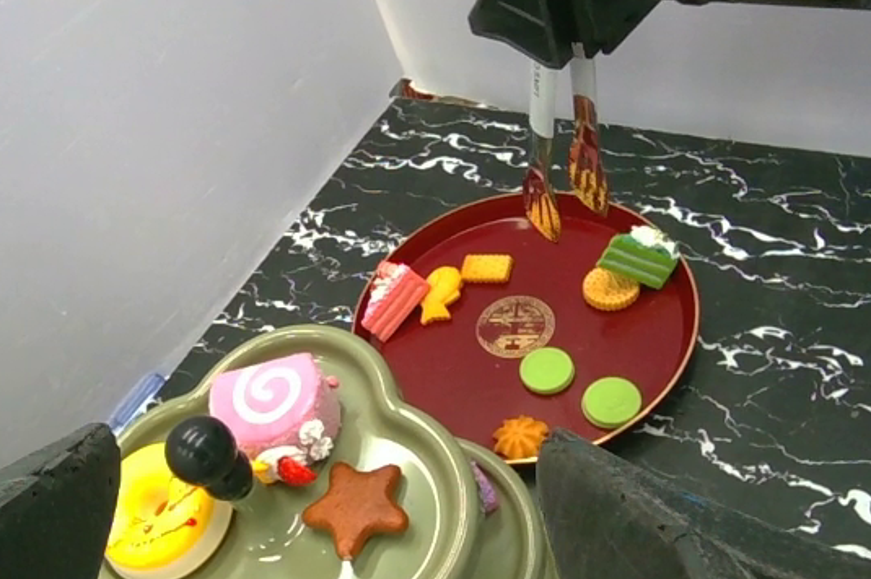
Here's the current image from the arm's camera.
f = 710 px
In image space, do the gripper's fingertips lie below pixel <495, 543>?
No.
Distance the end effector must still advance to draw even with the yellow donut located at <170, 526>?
62 millimetres along the approach axis.
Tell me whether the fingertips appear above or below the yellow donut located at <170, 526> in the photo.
The fingertips appear above the yellow donut located at <170, 526> in the photo.
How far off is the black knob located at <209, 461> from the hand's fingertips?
About 142 millimetres.
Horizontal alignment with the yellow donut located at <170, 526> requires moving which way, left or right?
Hmm, left.
